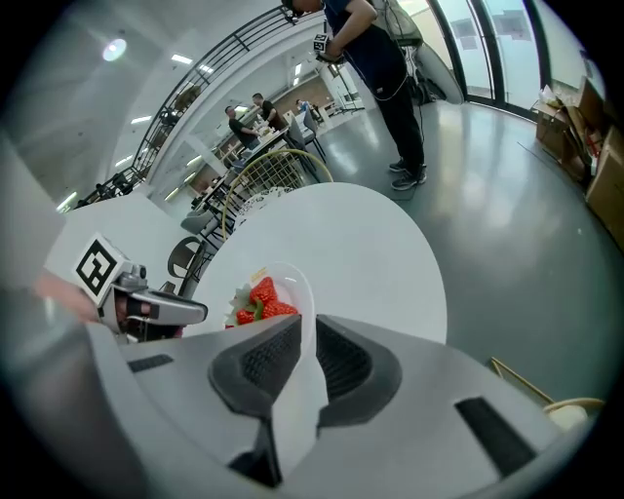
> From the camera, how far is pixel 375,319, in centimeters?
11.2 cm
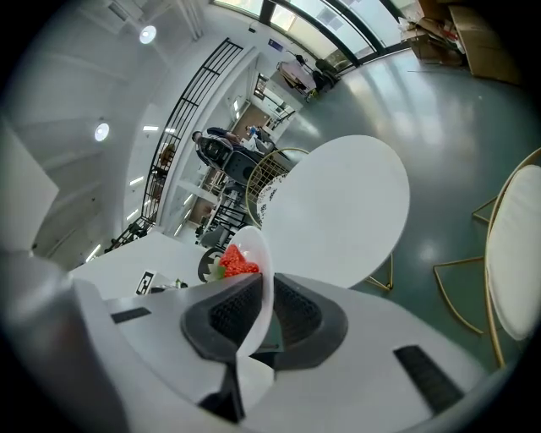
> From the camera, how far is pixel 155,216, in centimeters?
487.8 cm
